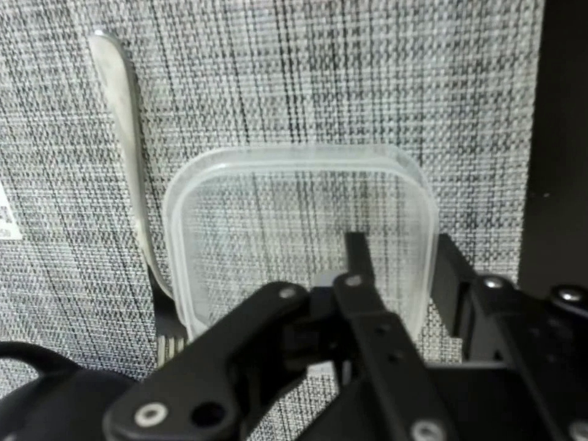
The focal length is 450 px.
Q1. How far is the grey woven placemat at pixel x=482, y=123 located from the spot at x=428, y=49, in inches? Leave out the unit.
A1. 1.2

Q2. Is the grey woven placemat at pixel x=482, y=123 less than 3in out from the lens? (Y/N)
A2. N

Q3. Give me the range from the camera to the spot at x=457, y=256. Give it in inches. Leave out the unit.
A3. 6.1

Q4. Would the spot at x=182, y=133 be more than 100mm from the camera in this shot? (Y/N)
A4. Y

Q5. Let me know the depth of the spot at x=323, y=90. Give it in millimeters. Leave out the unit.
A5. 161

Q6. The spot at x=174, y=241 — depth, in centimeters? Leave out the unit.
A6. 20.6

